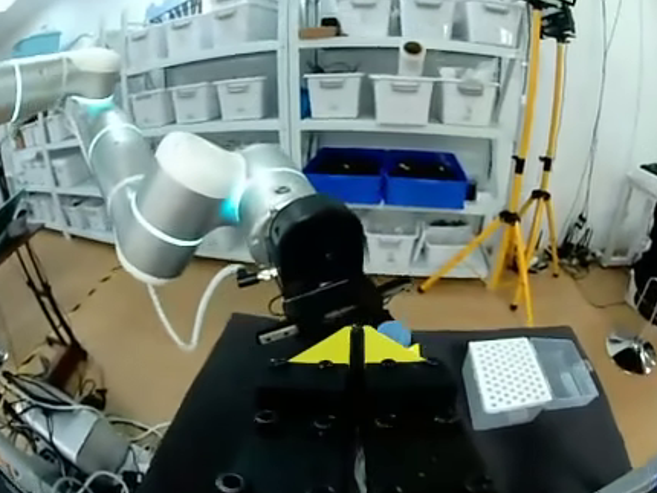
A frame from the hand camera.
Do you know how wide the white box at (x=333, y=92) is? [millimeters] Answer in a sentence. The width of the white box at (x=333, y=92) is 244 millimeters.
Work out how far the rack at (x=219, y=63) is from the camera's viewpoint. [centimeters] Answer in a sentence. The estimated depth of the rack at (x=219, y=63) from the camera is 190.1 centimeters.
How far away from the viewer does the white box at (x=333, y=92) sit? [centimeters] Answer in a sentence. From where the picture was taken, the white box at (x=333, y=92) is about 150.9 centimeters away.
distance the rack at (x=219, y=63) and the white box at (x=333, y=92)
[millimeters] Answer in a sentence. A straight line from the rack at (x=219, y=63) to the white box at (x=333, y=92) would be 1024 millimeters long.
